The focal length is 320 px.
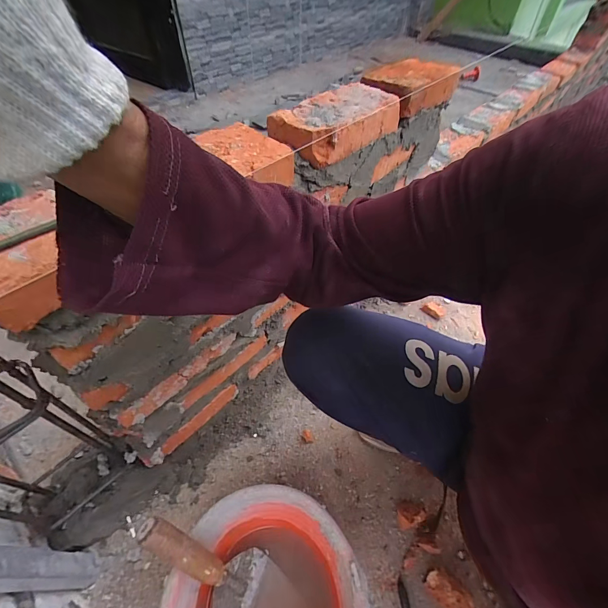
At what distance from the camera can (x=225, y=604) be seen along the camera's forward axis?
0.43 m

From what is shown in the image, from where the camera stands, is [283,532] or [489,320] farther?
[283,532]

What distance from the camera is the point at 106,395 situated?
14.96 inches

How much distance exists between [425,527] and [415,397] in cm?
33.5

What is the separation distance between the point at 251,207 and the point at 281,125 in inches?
11.02

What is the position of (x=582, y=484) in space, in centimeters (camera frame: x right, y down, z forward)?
(14.8, 9.6, 17.2)

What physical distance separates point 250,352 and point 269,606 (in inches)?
14.19

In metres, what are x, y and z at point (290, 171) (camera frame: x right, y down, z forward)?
(-0.017, -0.161, 0.396)

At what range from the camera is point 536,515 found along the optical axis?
0.21 metres

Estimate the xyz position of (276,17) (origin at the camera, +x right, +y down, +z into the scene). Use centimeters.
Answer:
(-14.6, -152.9, 173.1)

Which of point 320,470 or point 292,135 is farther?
point 320,470

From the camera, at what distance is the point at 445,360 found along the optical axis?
391 mm

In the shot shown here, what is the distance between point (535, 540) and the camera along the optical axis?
220 mm

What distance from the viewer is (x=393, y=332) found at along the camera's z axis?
38.4 cm

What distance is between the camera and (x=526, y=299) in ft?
0.65

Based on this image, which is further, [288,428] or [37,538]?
[288,428]

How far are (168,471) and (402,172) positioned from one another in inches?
28.14

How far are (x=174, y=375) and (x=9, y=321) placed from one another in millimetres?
220

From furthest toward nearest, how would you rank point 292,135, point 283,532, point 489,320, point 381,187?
point 381,187 → point 283,532 → point 292,135 → point 489,320

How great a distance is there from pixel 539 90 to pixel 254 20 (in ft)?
4.45

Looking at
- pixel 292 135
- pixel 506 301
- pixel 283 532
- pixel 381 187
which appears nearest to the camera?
pixel 506 301

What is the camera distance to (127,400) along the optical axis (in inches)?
16.04

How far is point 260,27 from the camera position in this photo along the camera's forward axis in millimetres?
1699
